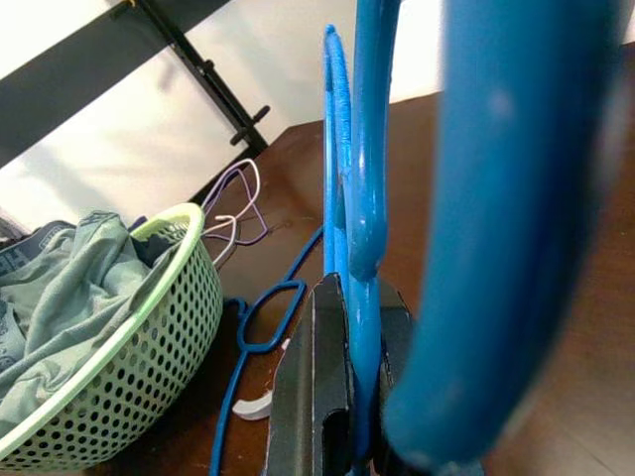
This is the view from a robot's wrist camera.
1. Given 150 mm, is pixel (x=232, y=427) nearer the camera than that?
No
2. What depth does the camera see pixel (x=464, y=366) at (mm)? Tell me briefly.
Maybe 65 mm.
3. Of pixel (x=493, y=56) and pixel (x=130, y=381), which is a longer way from the camera? Tell me briefly.
Pixel (x=130, y=381) is more distant.
4. Give the depth of pixel (x=508, y=43) relative to the camera. Report lengths in mm. Tell me briefly.
Roughly 64 mm.
5. I want to know how far pixel (x=425, y=449) is from the camera. Report lengths in mm. Tell me briefly.
Depth: 68 mm.
6. how far away is pixel (x=528, y=266) from the camera in this shot
Report lengths in mm. Tell me briefly.
63 mm or so.
7. Pixel (x=232, y=427) from pixel (x=464, y=366), distance (mm)? Tell me briefly.
About 280 mm, straight-line.
